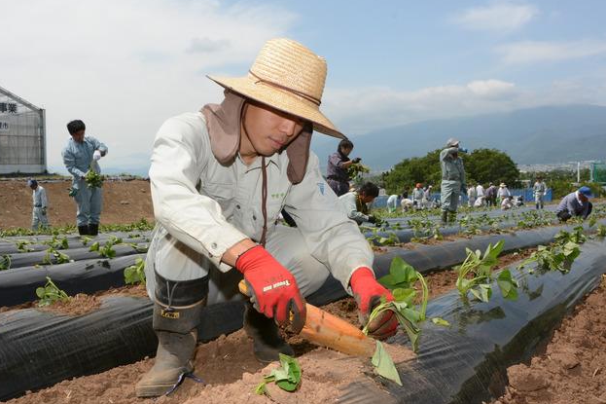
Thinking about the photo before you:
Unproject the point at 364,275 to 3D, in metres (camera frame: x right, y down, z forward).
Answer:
(0.25, 0.30, 2.20)

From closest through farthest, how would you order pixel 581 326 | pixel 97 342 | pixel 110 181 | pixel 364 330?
pixel 364 330 < pixel 97 342 < pixel 581 326 < pixel 110 181

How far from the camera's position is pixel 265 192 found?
2451mm

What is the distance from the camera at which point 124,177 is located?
29.6m

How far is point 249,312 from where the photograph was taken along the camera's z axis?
2.66 metres

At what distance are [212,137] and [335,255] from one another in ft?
2.53

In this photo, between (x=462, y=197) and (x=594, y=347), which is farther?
(x=462, y=197)

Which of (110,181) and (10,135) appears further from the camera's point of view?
(10,135)

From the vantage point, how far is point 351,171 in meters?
8.94

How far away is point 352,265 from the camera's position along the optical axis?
2303 millimetres

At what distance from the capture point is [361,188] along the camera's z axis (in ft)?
24.3

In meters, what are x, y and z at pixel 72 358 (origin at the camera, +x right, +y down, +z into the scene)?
(-1.07, 0.73, 2.49)

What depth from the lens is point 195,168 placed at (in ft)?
6.83

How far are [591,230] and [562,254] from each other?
19.7 feet

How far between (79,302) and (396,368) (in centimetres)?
183

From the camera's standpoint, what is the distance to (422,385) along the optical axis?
5.81ft

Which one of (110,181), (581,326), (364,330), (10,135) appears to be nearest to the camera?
(364,330)

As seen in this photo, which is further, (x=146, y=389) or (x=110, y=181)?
(x=110, y=181)

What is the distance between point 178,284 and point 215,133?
0.63 metres

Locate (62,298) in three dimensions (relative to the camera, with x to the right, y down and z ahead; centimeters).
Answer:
(-133, 53, 297)

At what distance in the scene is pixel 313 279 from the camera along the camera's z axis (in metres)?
2.67

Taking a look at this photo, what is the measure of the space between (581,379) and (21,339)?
257 cm

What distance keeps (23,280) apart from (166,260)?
81.8 inches
